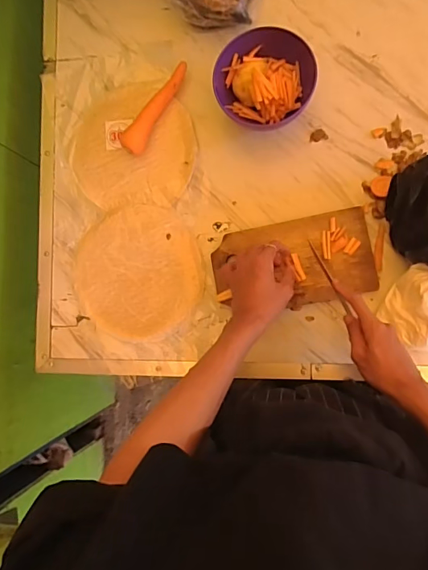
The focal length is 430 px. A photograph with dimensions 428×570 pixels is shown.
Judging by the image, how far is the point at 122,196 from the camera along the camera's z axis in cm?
72.7

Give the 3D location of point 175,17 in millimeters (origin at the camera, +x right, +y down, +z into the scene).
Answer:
(-65, -455, 732)

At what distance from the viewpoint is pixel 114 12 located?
2.483ft

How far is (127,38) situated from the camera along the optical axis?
75.1cm

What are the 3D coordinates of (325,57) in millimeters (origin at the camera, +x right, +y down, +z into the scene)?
(181, -371, 699)

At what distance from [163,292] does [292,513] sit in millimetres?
452

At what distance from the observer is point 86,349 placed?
72.8 centimetres

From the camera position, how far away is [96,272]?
72.7 centimetres

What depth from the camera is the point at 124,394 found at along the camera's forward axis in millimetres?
1356

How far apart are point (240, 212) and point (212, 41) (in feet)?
0.978

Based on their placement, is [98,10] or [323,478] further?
[98,10]

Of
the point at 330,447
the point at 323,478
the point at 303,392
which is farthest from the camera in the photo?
the point at 303,392

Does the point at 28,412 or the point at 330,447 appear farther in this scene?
the point at 28,412

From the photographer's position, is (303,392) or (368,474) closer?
(368,474)

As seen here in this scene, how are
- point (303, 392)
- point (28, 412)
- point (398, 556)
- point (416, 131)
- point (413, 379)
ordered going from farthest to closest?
1. point (28, 412)
2. point (416, 131)
3. point (303, 392)
4. point (413, 379)
5. point (398, 556)

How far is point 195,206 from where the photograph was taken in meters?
0.705

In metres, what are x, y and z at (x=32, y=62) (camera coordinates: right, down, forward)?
(-0.367, -0.452, 0.872)

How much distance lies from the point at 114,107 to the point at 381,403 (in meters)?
0.632

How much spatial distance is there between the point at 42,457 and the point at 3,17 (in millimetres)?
929

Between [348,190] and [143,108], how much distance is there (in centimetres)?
36.6

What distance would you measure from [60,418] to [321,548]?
2.824 ft

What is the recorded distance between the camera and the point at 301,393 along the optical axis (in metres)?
0.569

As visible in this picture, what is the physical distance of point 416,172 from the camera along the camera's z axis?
0.576m
